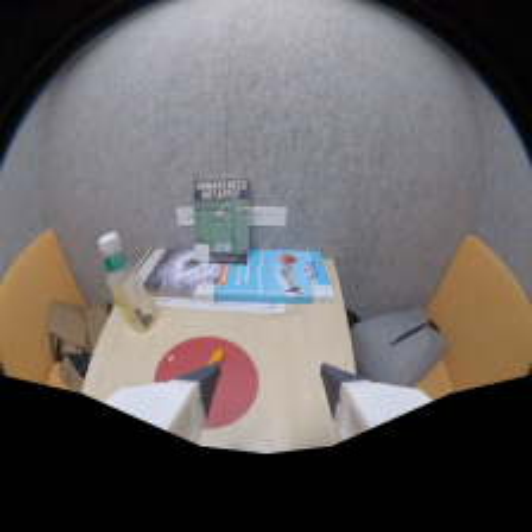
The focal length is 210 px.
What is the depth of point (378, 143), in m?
0.392
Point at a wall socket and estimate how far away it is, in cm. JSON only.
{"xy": [262, 217], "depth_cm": 52.3}
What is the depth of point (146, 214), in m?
0.520
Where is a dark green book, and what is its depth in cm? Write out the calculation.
Pixel: (222, 205)
Edges: (222, 181), (222, 262)
Size in the image = 262 - 181 = 81 px
True size ≈ 20.0 cm
Depth = focal length * true size / size in the image = 210 * 20.0 / 81 = 51.9 cm
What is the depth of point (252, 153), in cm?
43.2
